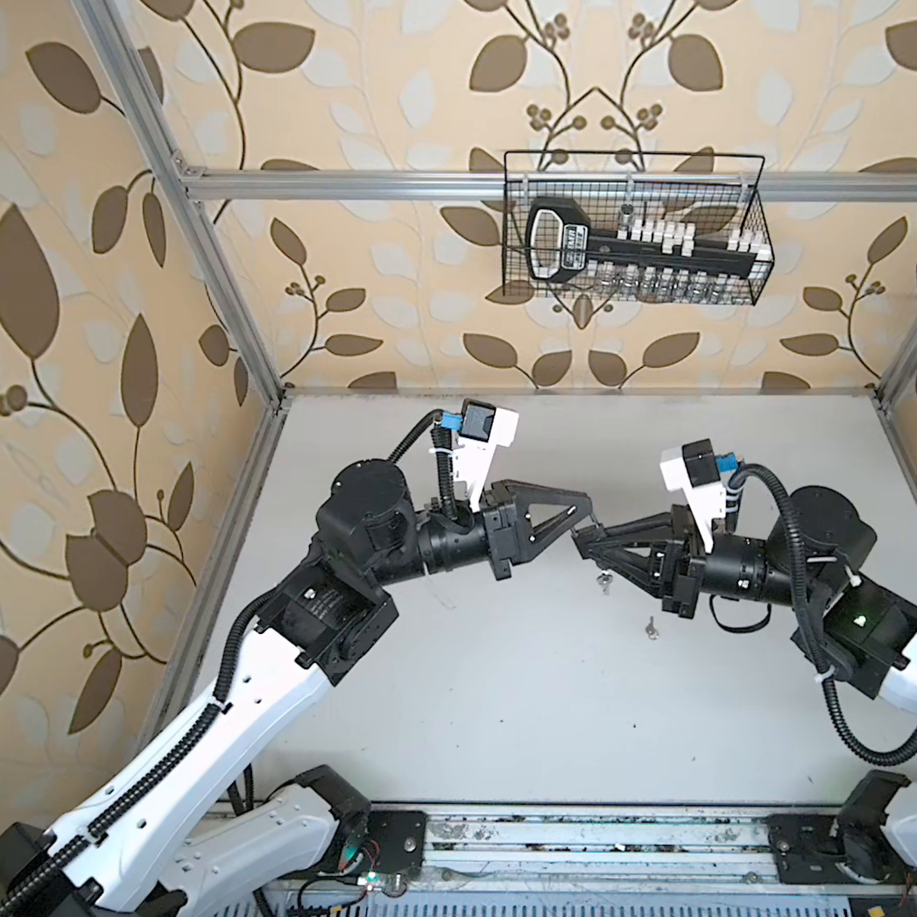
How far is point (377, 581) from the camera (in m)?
0.511
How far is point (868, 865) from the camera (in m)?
0.657
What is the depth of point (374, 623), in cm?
50.3
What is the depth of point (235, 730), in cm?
43.8
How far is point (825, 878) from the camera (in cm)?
73.0
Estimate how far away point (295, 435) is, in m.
1.188
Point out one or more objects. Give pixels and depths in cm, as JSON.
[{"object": "aluminium frame", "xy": [264, 438], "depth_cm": 123.1}, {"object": "aluminium base rail", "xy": [618, 872], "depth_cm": 74.4}]
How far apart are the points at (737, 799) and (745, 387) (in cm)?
74.3
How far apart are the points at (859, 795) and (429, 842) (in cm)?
48.8
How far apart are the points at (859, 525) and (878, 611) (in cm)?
8.3
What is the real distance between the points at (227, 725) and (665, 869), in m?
0.551
